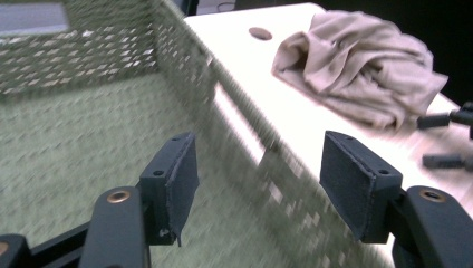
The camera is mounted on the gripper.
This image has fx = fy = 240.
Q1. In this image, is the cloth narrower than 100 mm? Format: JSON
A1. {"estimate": false}

